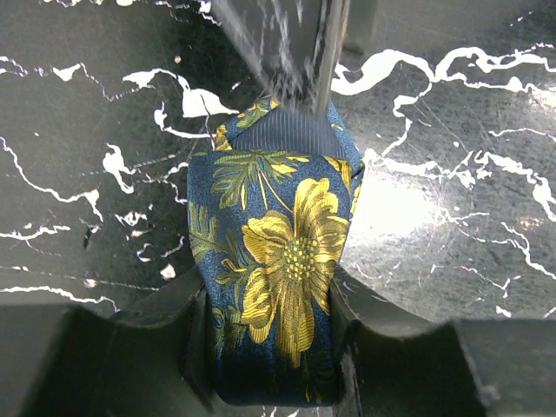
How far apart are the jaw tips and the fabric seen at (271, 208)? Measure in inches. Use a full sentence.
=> The gap from the gripper tips to the fabric seen at (271, 208) is around 1.9 inches.
